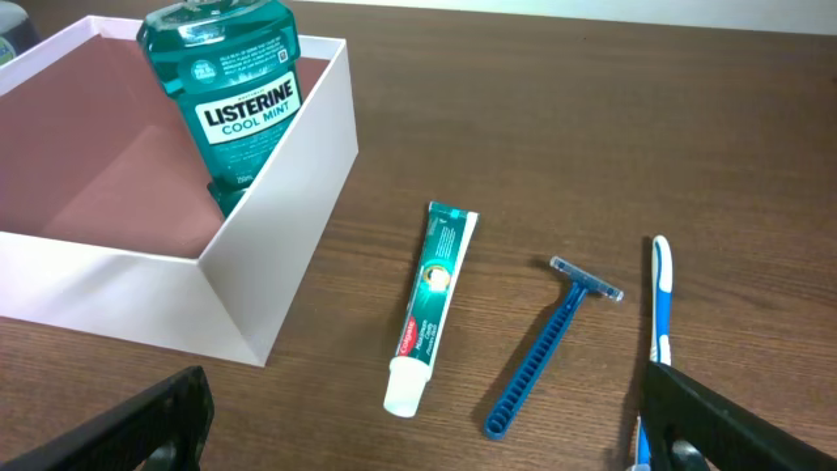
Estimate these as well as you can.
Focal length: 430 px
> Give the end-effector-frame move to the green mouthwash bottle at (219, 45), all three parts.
left: 9.6 cm, up: 7.0 cm, forward: 15.2 cm
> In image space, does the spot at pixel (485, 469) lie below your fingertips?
yes
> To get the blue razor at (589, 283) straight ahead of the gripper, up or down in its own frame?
down
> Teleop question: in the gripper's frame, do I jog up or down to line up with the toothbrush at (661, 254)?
down
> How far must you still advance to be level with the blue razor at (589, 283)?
14.7 cm
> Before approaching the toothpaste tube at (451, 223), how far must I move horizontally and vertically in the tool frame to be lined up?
right: 2.3 cm, down: 4.0 cm
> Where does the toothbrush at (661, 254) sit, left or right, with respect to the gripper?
right
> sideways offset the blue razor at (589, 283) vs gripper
right: 10.3 cm
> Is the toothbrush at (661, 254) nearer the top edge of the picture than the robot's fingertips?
yes
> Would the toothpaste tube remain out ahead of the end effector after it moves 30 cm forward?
no
